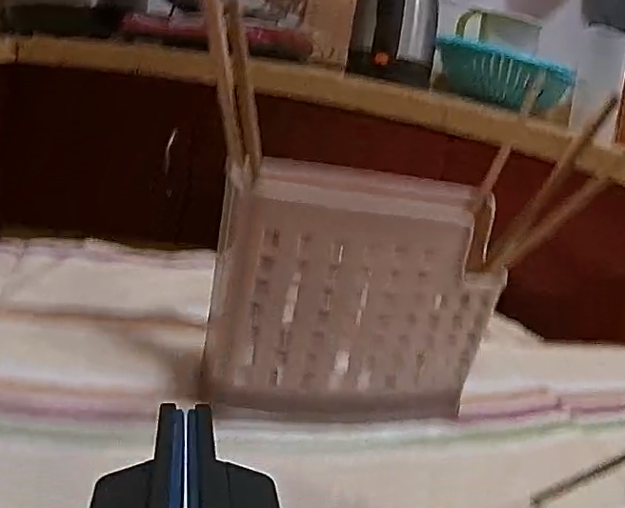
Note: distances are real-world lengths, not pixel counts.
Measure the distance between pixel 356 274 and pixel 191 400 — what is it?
0.13 metres

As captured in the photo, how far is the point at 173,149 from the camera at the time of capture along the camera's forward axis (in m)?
0.86

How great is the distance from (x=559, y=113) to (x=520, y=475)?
0.93 m

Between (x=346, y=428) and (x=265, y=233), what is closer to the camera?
(x=265, y=233)

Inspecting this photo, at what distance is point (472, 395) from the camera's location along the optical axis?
16.96 inches

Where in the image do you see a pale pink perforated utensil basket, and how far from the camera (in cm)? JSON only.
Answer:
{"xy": [338, 301], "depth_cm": 32.8}

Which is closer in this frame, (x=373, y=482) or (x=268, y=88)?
(x=373, y=482)

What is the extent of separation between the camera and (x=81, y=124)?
0.88 m

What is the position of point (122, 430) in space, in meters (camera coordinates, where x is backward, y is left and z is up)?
(-0.309, 0.105, -0.100)

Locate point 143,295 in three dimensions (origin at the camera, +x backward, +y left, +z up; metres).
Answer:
(-0.493, 0.146, -0.036)

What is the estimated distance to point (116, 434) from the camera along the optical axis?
304 millimetres

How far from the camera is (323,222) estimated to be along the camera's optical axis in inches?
12.04

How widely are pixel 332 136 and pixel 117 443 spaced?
22.85 inches

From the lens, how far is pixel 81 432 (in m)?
0.30

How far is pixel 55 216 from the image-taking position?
946 mm

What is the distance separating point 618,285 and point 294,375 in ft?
2.04

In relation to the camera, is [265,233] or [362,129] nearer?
[265,233]

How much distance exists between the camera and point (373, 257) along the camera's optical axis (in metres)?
0.32
